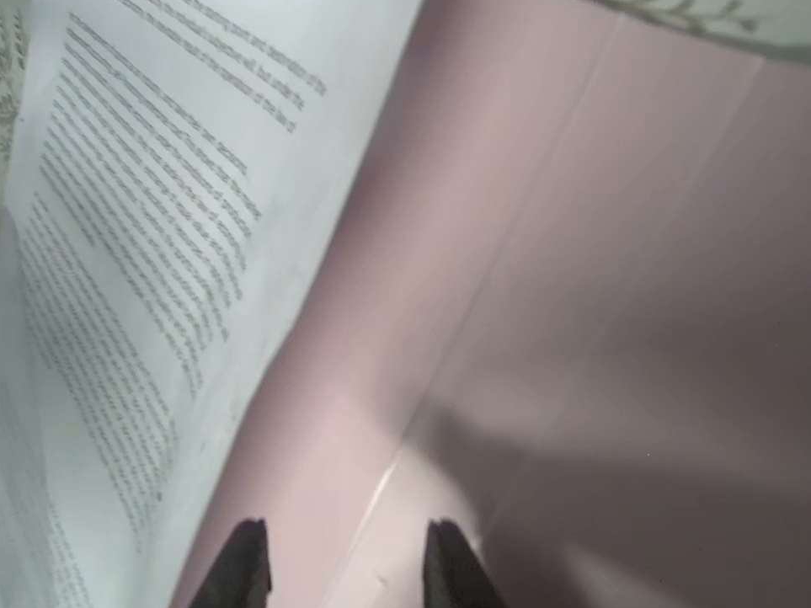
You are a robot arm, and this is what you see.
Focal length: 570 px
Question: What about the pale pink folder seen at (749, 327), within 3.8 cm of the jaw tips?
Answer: No.

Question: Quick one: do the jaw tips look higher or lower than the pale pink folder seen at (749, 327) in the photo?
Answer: Lower.

